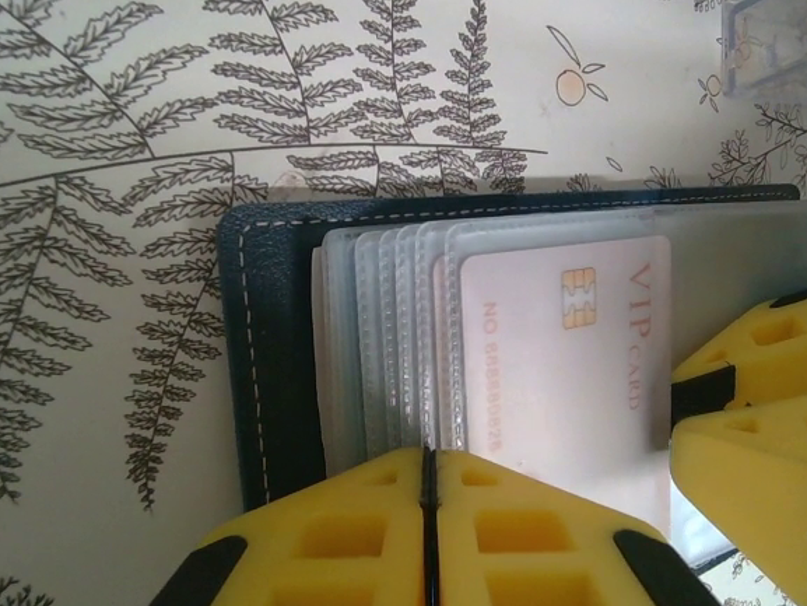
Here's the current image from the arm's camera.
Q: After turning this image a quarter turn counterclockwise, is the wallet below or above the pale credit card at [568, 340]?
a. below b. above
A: b
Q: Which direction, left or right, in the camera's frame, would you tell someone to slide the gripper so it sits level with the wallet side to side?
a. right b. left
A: a
